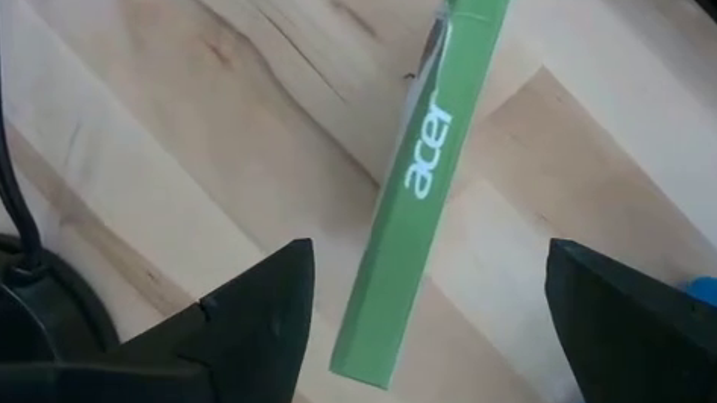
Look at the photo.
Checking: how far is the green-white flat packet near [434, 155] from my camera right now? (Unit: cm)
10.3 cm.

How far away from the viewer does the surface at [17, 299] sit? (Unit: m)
0.203 m.

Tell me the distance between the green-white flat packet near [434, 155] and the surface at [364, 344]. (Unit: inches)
1.8 in.

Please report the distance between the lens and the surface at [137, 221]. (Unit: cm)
22.0 cm.

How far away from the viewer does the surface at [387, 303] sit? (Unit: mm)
111 mm.

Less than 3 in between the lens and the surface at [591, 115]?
No.

